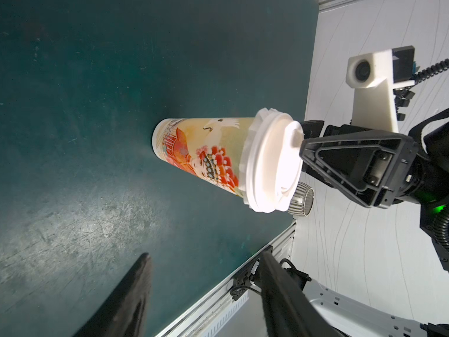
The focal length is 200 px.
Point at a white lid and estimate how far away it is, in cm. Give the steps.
Position in the image: (271, 161)
Edges: (261, 211), (281, 112)
Apparent size = √((281 − 261)² + (211 − 112)²) = 101 px
True size ≈ 7.7 cm
Distance = focal length × true size ÷ apparent size = 200 × 7.7 ÷ 101 = 15.2 cm
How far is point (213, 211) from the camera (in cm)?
39.7
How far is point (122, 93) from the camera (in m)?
0.237
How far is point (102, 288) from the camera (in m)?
0.258
